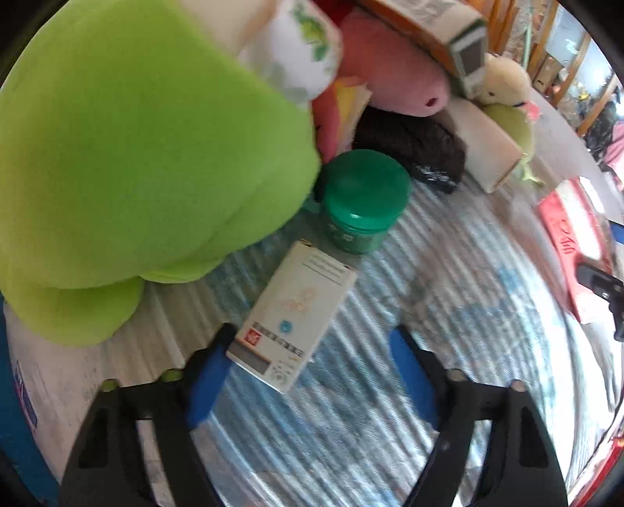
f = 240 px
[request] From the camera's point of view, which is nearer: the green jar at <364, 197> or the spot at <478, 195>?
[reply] The green jar at <364, 197>
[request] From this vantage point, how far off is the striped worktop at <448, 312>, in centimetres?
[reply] 12.1 centimetres
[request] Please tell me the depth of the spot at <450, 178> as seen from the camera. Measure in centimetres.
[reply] 13.0 centimetres
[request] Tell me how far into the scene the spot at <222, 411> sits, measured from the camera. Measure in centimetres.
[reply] 11.0 centimetres
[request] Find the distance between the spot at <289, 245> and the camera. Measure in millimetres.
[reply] 137 millimetres
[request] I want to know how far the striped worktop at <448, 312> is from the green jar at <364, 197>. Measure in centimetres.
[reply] 8.4 centimetres
